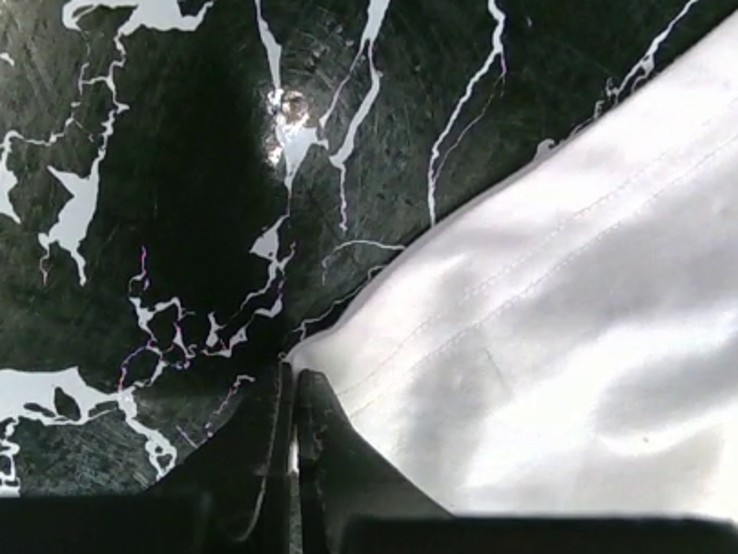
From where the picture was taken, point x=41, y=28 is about 4.4 inches away.
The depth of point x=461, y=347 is 6.0 inches.
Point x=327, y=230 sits 5.5 inches from the camera.
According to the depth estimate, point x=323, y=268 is 5.6 inches from the camera.
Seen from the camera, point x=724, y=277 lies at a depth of 6.2 inches.
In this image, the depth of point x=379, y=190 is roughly 5.5 inches.
